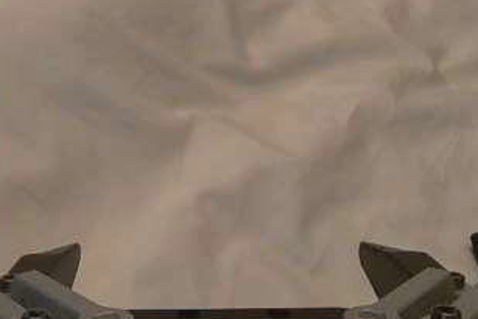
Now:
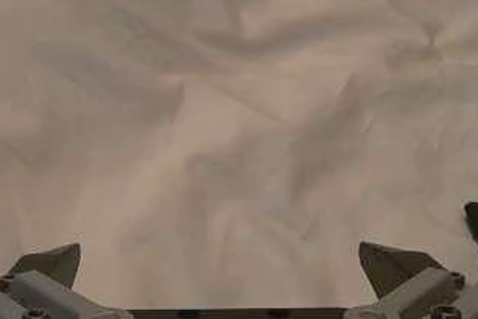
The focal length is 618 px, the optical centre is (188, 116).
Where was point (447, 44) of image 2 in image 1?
[451, 69]
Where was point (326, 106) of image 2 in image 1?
[332, 138]
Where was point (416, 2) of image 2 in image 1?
[420, 25]
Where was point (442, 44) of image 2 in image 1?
[447, 69]
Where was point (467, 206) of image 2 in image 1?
[473, 236]
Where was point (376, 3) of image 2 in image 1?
[380, 29]
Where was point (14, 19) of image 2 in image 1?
[26, 60]
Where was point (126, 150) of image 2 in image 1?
[137, 188]
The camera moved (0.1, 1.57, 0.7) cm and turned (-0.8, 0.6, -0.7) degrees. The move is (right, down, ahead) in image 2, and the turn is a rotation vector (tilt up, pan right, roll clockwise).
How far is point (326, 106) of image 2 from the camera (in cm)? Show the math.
Match in image 1: (332, 138)
Lens distortion: small
Without the rotation = (332, 138) rotated by (0.8, -0.6, 0.7) degrees = (325, 131)
Shift in y = 131 - 106 = 25 px
Pixels from centre = 131 - 116 = 15 px
Depth = (focal length · move down - pixels from centre · move ahead) / shift = (618 · 1.57 - 15 · 0.7) / 25 = (970.26 - 10.5) / 25 = 959.76 / 25 = 38.4 cm
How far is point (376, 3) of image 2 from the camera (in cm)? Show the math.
Match in image 1: (380, 29)
Lens distortion: small
Without the rotation = (380, 29) rotated by (0.8, -0.6, 0.7) degrees = (374, 23)
Shift in y = 23 - 3 = 20 px
Pixels from centre = 23 - 116 = -93 px
Depth = (focal length · move down - pixels from centre · move ahead) / shift = (618 · 1.57 - (-93) · 0.7) / 20 = (970.26 - (-65.1)) / 20 = 1035.36 / 20 = 51.8 cm
